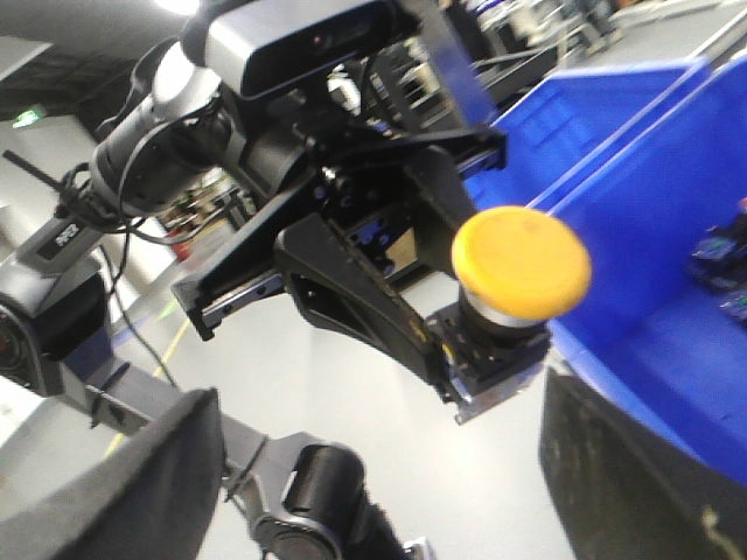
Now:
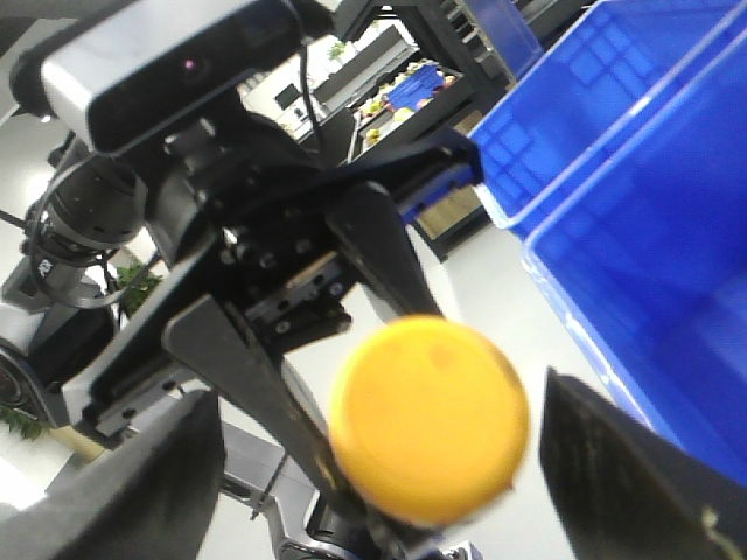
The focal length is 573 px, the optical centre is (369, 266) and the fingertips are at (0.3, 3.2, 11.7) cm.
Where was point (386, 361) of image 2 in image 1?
[492, 226]
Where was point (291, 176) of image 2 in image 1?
[371, 137]
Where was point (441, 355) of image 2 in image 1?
[530, 224]
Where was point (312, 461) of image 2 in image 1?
[407, 323]
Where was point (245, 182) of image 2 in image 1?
[343, 134]
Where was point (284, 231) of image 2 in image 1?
[358, 177]
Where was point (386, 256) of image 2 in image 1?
[450, 197]
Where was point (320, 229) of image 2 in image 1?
[385, 184]
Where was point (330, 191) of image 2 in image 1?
[399, 153]
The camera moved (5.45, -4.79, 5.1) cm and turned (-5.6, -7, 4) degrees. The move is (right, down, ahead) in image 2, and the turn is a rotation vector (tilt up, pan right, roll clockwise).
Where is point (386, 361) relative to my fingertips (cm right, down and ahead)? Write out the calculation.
Same point in image 1: (492, 226)
Lens distortion: small
Corrected for the turn = (492, 226) rotated by (5.6, 7, -4) degrees = (564, 155)
Parallax in y = 155 - 361 = -206 px
Pixels from centre = 155 - 266 = -111 px
Depth = (focal length * move down - pixels from centre * move ahead) / parallax = (573 * (-4.79) - (-111) * 5.1) / (-206) = (-2744.67 - (-566.1)) / (-206) = -2178.57 / (-206) = 10.6 cm
Right of the camera = (x - centre x) * depth / focal length = (386 - 369) * 10.6 / 573 = 0.3 cm
Down from the camera = (y - centre y) * depth / focal length = (361 - 266) * 10.6 / 573 = 1.8 cm
From the fingertips = (right, down, depth) - fingertips = (0.3, 1.8, 10.6) - (0.3, 3.2, 11.7) = (0.0, -1.4, -1.1) cm
Between the fingers? maybe
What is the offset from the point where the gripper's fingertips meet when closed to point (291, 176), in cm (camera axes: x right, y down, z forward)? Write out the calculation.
Same point in image 1: (371, 137)
Lens distortion: small
Corrected for the turn = (371, 137) rotated by (5.6, 7, -4) degrees = (431, 73)
Parallax in x = 431 - 291 = 140 px
Pixels from centre = 431 - 369 = 62 px
Depth = (focal length * move right - pixels from centre * move ahead) / parallax = (573 * 5.45 - 62 * 5.1) / 140 = (3122.85 - 316.2) / 140 = 2806.65 / 140 = 20.0 cm
Right of the camera = (x - centre x) * depth / focal length = (291 - 369) * 20.0 / 573 = -2.7 cm
Down from the camera = (y - centre y) * depth / focal length = (176 - 266) * 20.0 / 573 = -3.1 cm
From the fingertips = (right, down, depth) - fingertips = (-2.7, -3.1, 20.0) - (0.3, 3.2, 11.7) = (-3.0, -6.3, 8.3) cm
Between the fingers? no
